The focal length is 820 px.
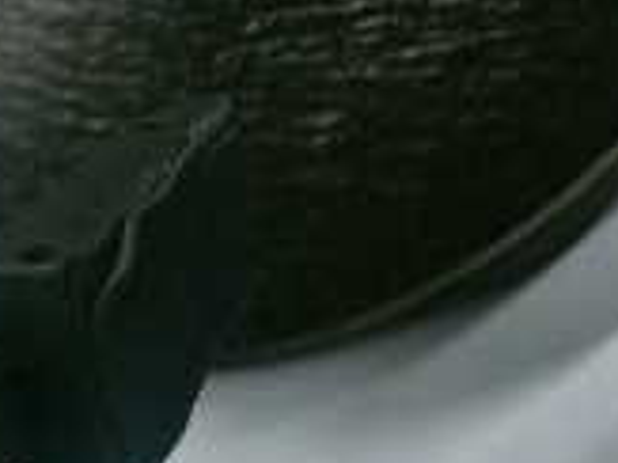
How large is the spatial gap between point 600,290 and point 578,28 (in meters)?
0.050

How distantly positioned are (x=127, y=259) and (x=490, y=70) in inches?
3.67

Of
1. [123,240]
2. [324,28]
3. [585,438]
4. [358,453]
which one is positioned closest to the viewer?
[123,240]

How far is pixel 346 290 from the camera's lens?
0.142 m

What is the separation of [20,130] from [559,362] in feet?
0.472

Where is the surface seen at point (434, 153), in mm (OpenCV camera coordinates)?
(23, -14, 149)

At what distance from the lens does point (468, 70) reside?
0.155 m

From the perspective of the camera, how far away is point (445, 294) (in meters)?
0.133

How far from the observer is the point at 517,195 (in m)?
0.133

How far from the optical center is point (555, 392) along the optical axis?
0.127 metres

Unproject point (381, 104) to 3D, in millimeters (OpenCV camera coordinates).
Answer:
(15, -25, 165)

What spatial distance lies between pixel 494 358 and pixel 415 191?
0.033 metres

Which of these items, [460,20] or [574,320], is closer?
[574,320]

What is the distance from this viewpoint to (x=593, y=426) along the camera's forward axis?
12.1cm

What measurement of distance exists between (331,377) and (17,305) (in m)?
0.084

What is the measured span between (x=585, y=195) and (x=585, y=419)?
0.115 ft

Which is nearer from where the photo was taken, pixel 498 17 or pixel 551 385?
pixel 551 385

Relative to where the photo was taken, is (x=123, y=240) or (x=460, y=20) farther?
(x=460, y=20)

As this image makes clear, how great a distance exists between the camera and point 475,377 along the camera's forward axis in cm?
13.6

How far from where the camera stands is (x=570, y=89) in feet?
0.453

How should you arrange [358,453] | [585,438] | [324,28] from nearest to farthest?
[585,438]
[358,453]
[324,28]

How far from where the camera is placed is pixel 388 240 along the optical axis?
144 mm

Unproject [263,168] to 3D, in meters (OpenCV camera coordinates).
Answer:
(-0.008, -0.013, 0.173)
